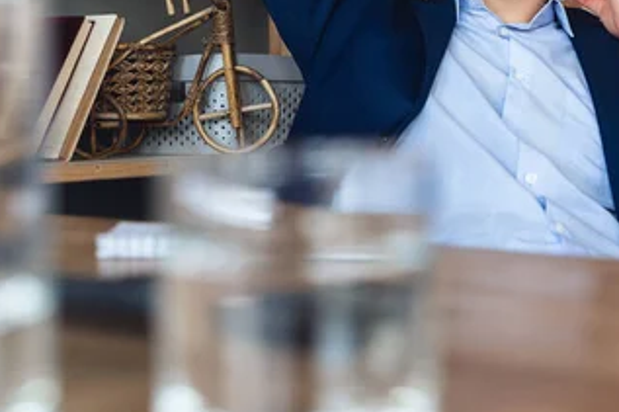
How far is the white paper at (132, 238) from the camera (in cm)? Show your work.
Endpoints: (95, 241), (169, 240)
Physical size ≈ 4.5 cm
Apparent size = √((169 − 95)² + (241 − 240)²) = 74 px
Focal length ≈ 1190 px
Depth = focal length × physical size / apparent size = 1190 × 4.5 / 74 = 72.4 cm
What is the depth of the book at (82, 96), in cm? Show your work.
Endpoints: (105, 14), (47, 160)
Physical size ≈ 23.5 cm
Apparent size = √((105 − 47)² + (160 − 14)²) = 157 px
Depth = focal length × physical size / apparent size = 1190 × 23.5 / 157 = 178.1 cm
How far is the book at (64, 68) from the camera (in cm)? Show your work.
Endpoints: (62, 17), (42, 154)
Physical size ≈ 21.0 cm
Apparent size = √((62 − 42)² + (154 − 17)²) = 138 px
Depth = focal length × physical size / apparent size = 1190 × 21.0 / 138 = 181.1 cm
